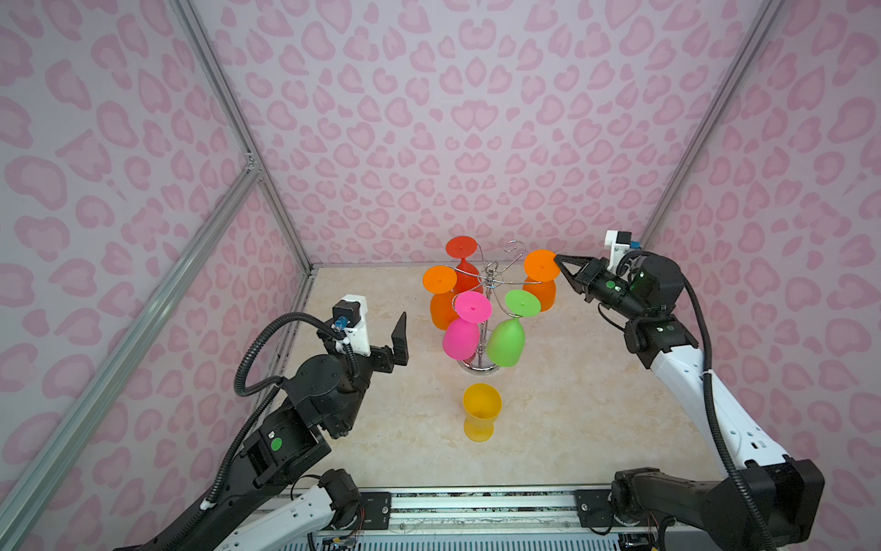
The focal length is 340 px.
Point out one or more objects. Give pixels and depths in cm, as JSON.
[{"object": "pink wine glass", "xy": [473, 308], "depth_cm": 68.9}, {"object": "red wine glass", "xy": [462, 247], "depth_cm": 81.5}]
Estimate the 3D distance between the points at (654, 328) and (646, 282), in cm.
7.6
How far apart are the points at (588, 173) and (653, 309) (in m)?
0.589
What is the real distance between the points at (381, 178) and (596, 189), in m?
0.650
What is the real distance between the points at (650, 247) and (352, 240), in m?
1.030
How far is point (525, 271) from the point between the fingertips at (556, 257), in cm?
7.2
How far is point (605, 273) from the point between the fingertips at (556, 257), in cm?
10.7
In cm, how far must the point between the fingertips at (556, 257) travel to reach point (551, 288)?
11.8
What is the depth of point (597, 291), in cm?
64.5
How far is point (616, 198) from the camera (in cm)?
106.7
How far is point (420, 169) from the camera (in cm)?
99.7
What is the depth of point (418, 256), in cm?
124.1
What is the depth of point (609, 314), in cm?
64.0
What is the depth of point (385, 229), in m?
1.152
